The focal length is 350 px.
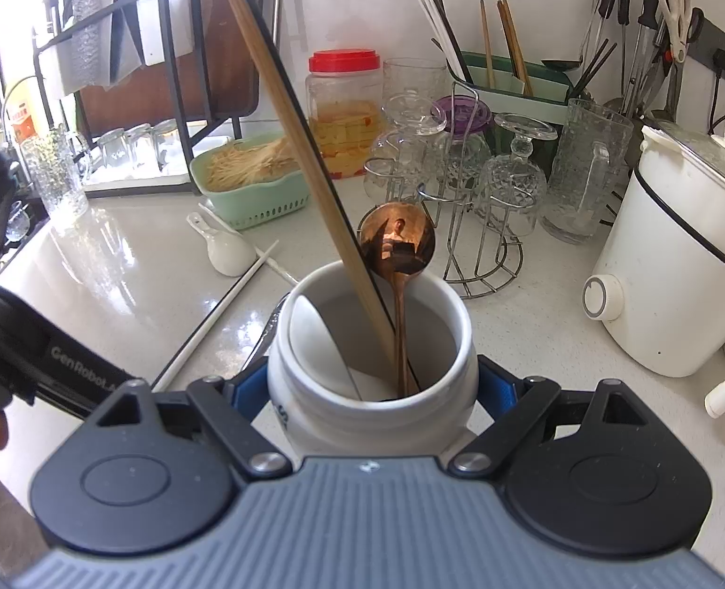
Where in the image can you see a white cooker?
(671,270)

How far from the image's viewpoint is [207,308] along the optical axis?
289mm

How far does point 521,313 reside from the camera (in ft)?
0.94

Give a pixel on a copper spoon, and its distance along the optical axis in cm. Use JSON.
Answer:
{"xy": [397, 251], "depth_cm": 11.8}

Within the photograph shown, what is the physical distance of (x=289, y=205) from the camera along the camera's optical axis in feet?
1.22

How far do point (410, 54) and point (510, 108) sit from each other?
7.00 inches

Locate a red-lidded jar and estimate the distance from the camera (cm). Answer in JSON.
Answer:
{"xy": [345, 115], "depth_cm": 40.4}

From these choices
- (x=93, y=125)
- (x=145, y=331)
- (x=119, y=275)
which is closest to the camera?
(x=145, y=331)

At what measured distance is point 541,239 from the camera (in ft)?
1.18

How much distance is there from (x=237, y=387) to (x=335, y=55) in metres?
0.41

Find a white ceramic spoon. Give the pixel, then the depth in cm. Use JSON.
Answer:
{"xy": [319, 345], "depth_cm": 10.3}

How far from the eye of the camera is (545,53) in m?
0.36

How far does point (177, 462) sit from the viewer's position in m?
0.05

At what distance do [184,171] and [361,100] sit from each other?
0.909 ft

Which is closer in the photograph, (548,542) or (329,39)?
(548,542)

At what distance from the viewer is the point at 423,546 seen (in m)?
0.04

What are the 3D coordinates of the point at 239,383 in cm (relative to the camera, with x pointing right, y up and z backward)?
(-3.6, -2.7, -9.6)

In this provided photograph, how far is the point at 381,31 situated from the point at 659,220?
423 millimetres

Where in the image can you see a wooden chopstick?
[309,171]

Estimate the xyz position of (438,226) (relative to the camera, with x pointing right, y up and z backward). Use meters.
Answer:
(0.082, 0.073, -0.365)

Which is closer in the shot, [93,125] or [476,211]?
[476,211]

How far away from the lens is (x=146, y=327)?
0.893ft
